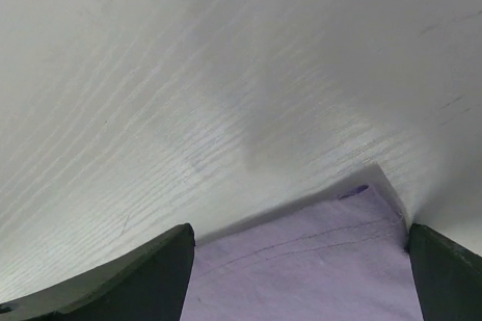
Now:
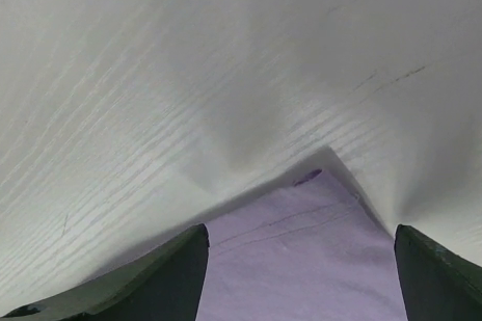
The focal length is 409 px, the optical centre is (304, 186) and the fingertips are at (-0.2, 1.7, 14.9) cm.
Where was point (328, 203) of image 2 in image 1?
[371, 220]
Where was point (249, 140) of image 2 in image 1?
[298, 152]
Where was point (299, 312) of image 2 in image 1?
out of view
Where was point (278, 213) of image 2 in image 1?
[319, 226]
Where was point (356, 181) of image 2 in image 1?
[400, 200]
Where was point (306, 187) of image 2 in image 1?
[351, 202]
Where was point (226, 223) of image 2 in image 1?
[266, 233]
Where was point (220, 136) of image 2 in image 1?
[263, 147]
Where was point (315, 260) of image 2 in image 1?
[351, 277]
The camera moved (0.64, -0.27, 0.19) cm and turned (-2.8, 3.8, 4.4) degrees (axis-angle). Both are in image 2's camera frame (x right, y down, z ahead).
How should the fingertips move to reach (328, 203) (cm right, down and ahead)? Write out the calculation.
Match in image 1: (371, 220)
Lens distortion: small
Corrected for the turn = (371, 220) rotated by (2.8, -3.8, -4.4) degrees = (345, 196)
Shift in x = 345 - 328 = 17 px
Pixels from centre = 345 - 304 = 41 px
Depth = (focal length * move right - pixels from centre * move ahead) / shift = (409 * 0.64 - 41 * 0.19) / 17 = (261.76 - 7.79) / 17 = 253.97 / 17 = 14.9 cm
Right of the camera = (x - centre x) * depth / focal length = (328 - 304) * 14.9 / 409 = 0.9 cm
Down from the camera = (y - centre y) * depth / focal length = (203 - 186) * 14.9 / 409 = 0.6 cm
Offset = (right, down, depth) - fingertips = (0.9, 0.6, 14.9) - (-0.2, 1.7, 14.9) = (1.1, -1.1, 0.0) cm
Between the fingers? maybe
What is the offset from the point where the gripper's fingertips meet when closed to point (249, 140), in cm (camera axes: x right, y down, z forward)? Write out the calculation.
Match in image 1: (298, 152)
Lens distortion: small
Corrected for the turn = (298, 152) rotated by (2.8, -3.8, -4.4) degrees = (267, 133)
Shift in x = 267 - 249 = 18 px
Pixels from centre = 267 - 304 = -37 px
Depth = (focal length * move right - pixels from centre * move ahead) / shift = (409 * 0.64 - (-37) * 0.19) / 18 = (261.76 - (-7.03)) / 18 = 268.79 / 18 = 14.9 cm
Right of the camera = (x - centre x) * depth / focal length = (249 - 304) * 14.9 / 409 = -2.0 cm
Down from the camera = (y - centre y) * depth / focal length = (140 - 186) * 14.9 / 409 = -1.7 cm
Offset = (right, down, depth) - fingertips = (-2.0, -1.7, 14.9) - (-0.2, 1.7, 14.9) = (-1.8, -3.4, 0.0) cm
Between the fingers? no
